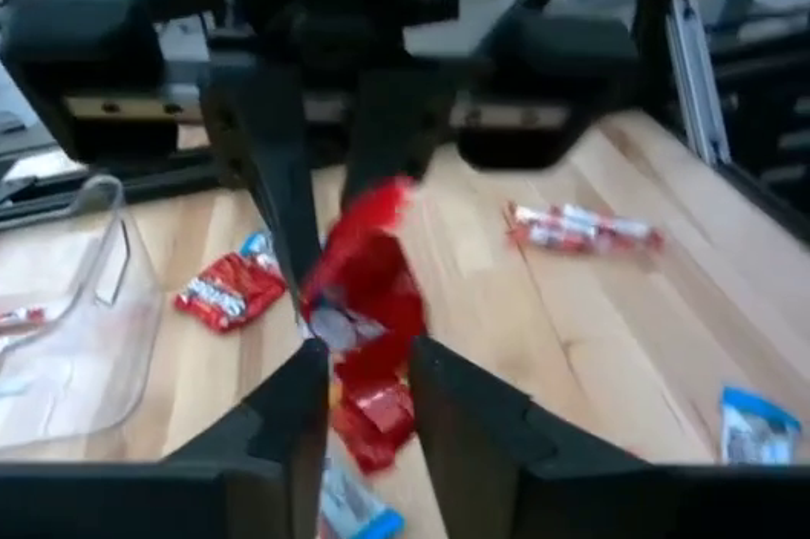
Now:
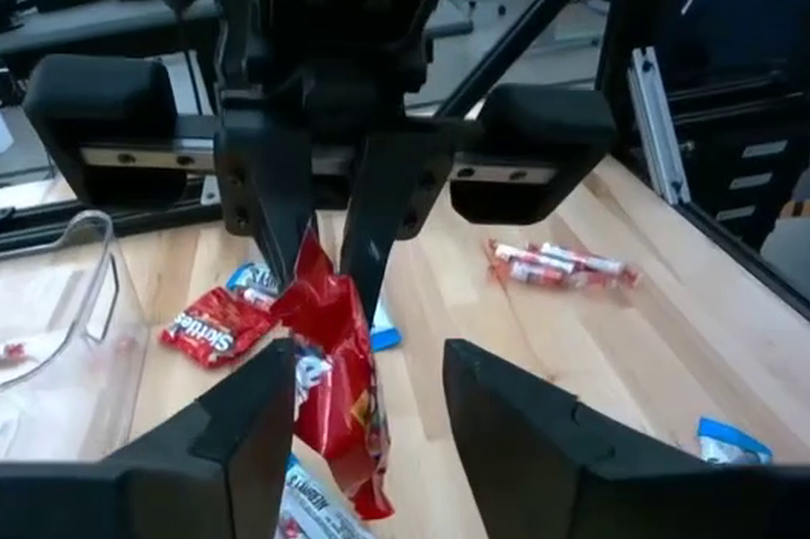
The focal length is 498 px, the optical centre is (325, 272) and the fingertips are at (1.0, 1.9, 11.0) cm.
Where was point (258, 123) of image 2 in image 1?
[246, 64]
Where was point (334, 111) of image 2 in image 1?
[328, 48]
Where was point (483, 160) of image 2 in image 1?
[491, 101]
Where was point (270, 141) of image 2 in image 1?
[259, 83]
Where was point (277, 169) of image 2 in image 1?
[268, 113]
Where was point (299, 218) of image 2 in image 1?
[292, 168]
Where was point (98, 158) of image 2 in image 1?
[83, 109]
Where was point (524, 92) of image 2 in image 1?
[537, 23]
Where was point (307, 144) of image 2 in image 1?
[297, 85]
